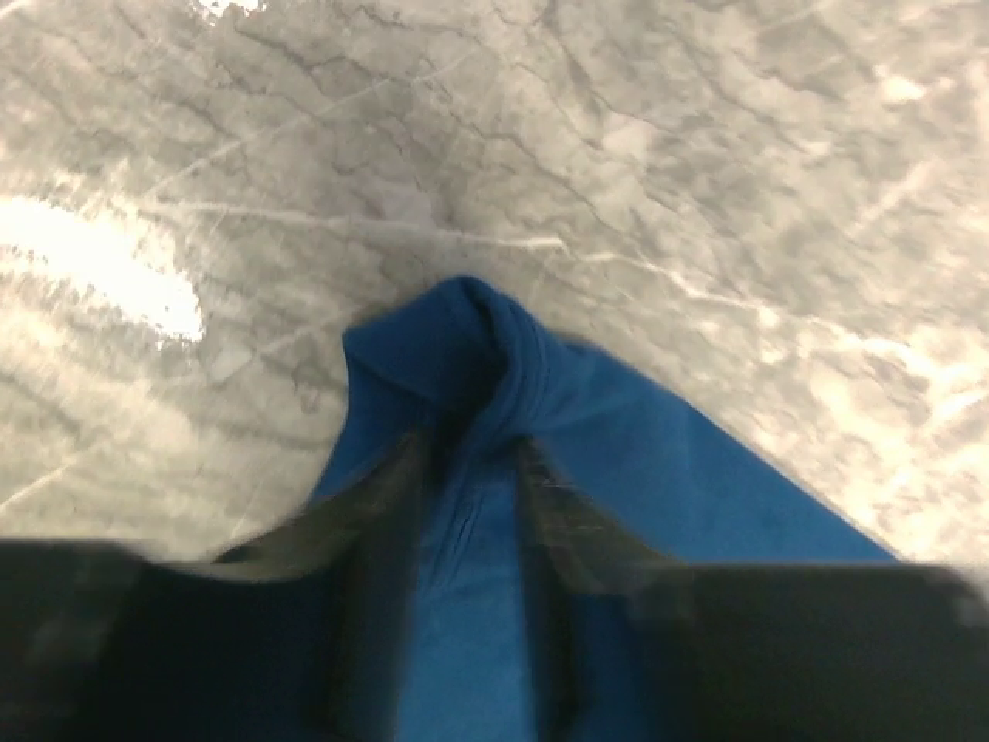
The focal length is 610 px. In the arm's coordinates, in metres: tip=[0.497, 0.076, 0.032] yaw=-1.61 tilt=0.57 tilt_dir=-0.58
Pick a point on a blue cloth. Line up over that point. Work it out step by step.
Blue cloth: pixel (461, 364)
Spot straight below the gripper: (460, 432)
Error right in the image ≈ 0.000 m
Error up in the image ≈ 0.019 m
Image right, in the arm's axes = (cos(yaw), sin(yaw)) = (cos(-1.61), sin(-1.61)) = (-0.039, -0.999)
Image up, in the arm's axes = (-sin(yaw), cos(yaw)) = (0.999, -0.039)
Move = error right × image right + error up × image up = 0.000 × (-0.039, -0.999) + 0.019 × (0.999, -0.039) = (0.019, -0.001) m
Target = tip + move = (0.497, 0.076) + (0.019, -0.001) = (0.516, 0.075) m
Length of the move = √(0.019² + (-0.001)²) = 0.019 m
Lined up already (within 0.02 m)? 0.019 < 0.02, so yes
